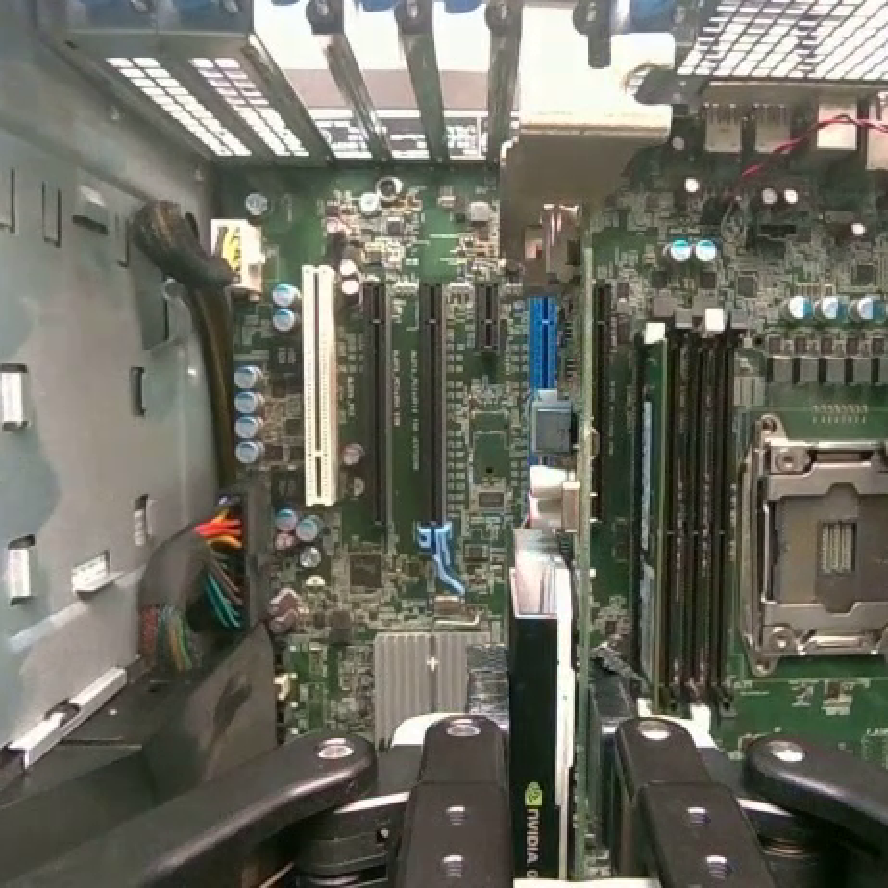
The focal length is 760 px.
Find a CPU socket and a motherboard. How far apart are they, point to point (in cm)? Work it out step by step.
CPU socket: at (833, 560), depth: about 29.3 cm
Motherboard: at (783, 364), depth: about 28.4 cm
Gap across the image: about 7.9 cm
Depth gap = 29.3 - 28.4 = 0.9 cm
Total distance = sqrt(gap across the image^2 + depth gap^2) = sqrt(7.9^2 + 0.9^2) = 8.0 cm
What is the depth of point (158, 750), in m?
0.180
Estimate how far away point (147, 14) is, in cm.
16.8
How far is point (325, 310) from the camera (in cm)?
27.0
